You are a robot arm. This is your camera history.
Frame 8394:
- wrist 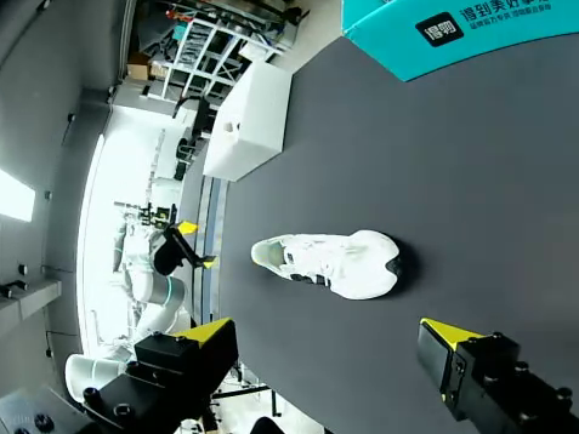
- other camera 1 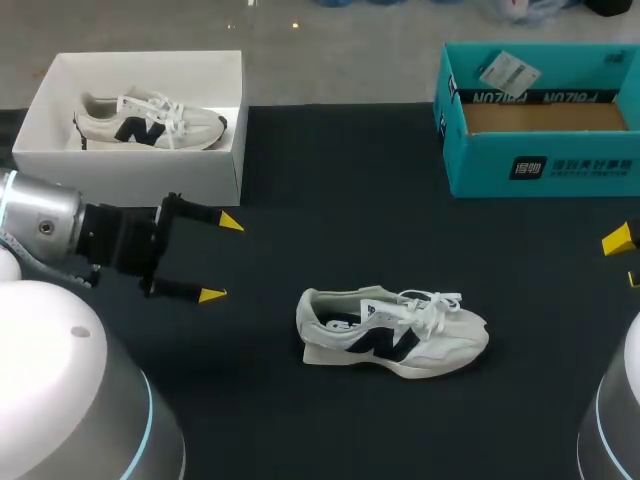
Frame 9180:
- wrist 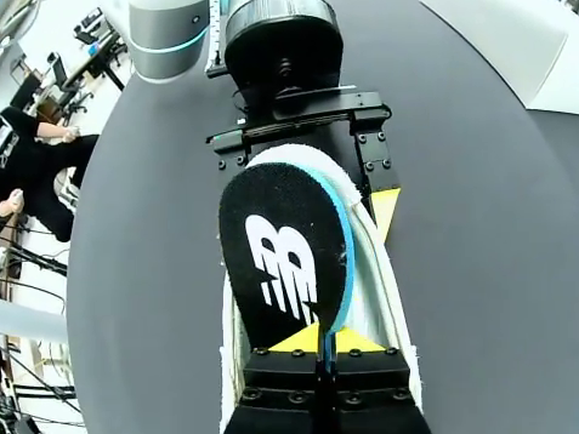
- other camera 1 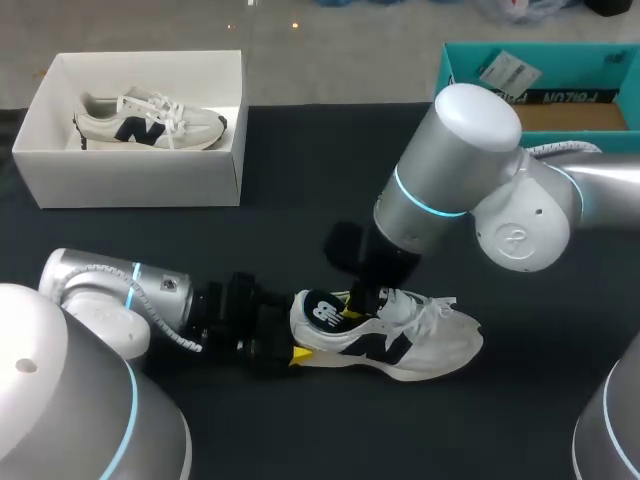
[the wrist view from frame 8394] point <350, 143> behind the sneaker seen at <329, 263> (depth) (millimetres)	109
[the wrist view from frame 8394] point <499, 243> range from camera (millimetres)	225
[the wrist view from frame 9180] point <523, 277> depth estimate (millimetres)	142
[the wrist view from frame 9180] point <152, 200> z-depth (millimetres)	265
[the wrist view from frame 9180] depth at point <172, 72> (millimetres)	262
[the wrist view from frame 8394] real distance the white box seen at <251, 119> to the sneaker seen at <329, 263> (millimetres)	482
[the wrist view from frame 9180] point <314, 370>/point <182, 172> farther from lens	point <182, 172>
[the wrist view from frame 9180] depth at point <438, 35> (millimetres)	284
